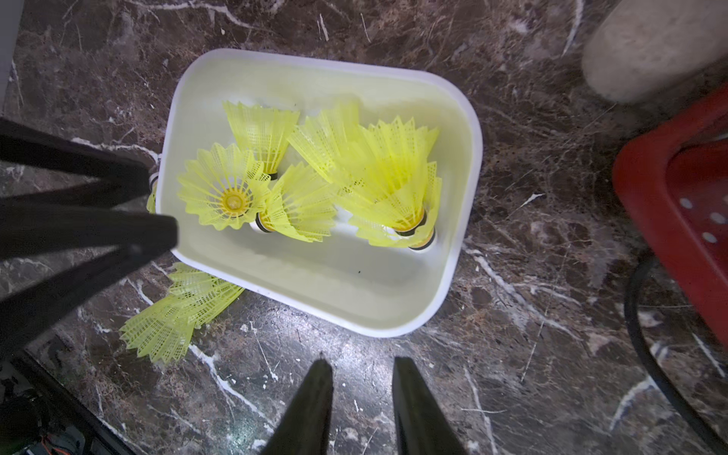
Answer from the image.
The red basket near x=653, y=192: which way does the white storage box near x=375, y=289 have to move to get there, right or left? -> Right.
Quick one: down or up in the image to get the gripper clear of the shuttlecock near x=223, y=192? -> Down.
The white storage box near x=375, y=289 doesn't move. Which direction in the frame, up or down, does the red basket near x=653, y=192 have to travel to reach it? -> Down.
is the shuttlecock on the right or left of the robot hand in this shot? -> Left.
